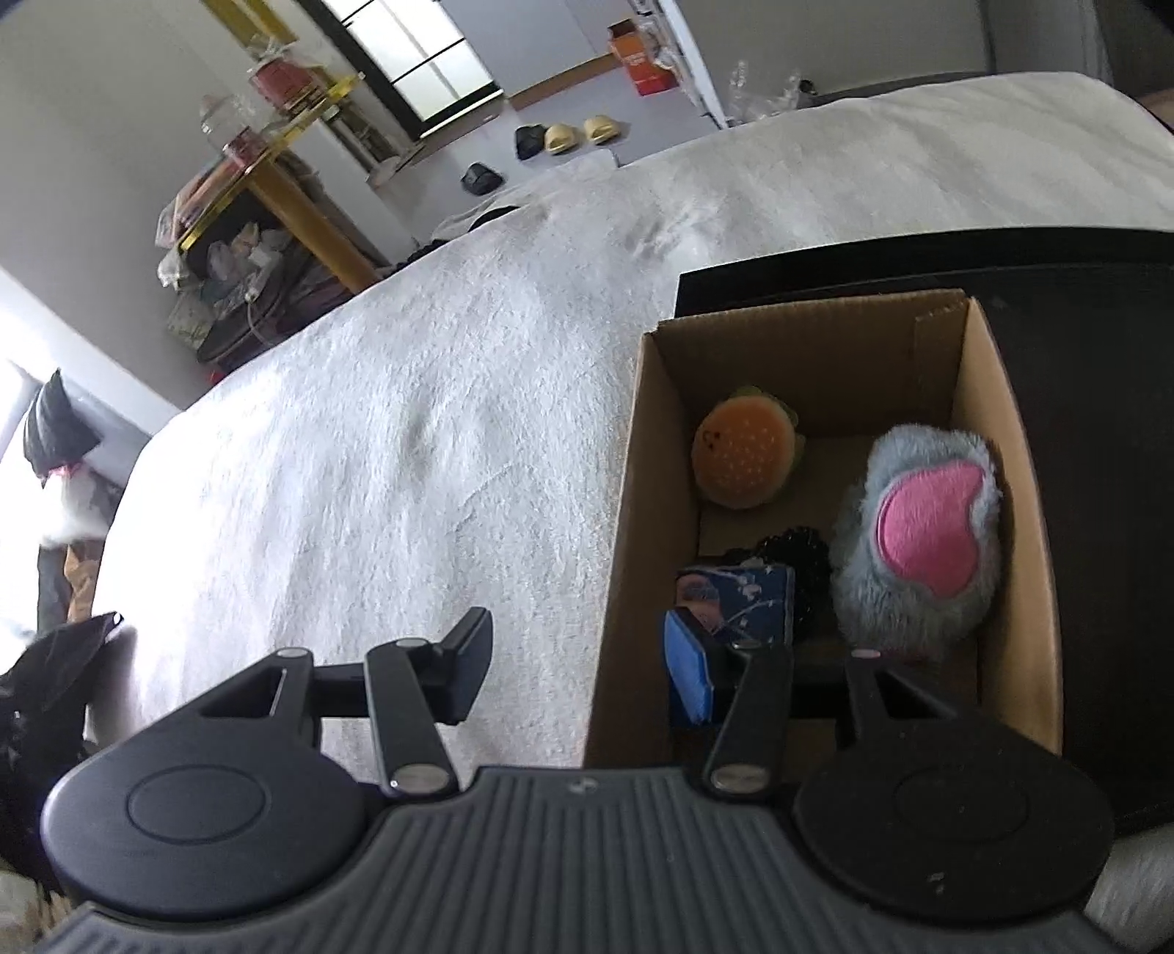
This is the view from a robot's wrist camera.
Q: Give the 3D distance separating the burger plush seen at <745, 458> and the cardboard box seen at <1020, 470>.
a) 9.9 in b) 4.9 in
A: b
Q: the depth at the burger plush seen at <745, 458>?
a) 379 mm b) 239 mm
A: b
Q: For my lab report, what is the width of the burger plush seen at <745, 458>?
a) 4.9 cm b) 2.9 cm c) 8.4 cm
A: a
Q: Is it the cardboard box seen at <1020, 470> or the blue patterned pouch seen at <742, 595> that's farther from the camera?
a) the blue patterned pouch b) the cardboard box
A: a
